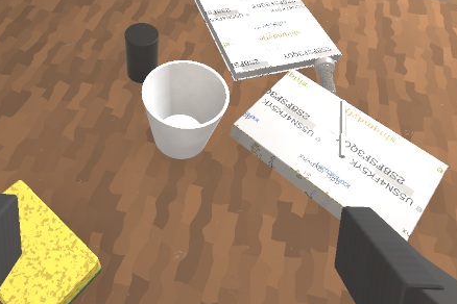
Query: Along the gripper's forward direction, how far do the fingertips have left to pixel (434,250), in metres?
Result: about 0.22 m
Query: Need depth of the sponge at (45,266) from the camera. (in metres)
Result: about 0.31 m
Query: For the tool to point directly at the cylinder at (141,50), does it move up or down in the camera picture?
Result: up
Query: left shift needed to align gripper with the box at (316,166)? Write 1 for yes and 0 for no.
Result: 0
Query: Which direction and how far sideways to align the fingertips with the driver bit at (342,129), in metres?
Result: 0.17 m right
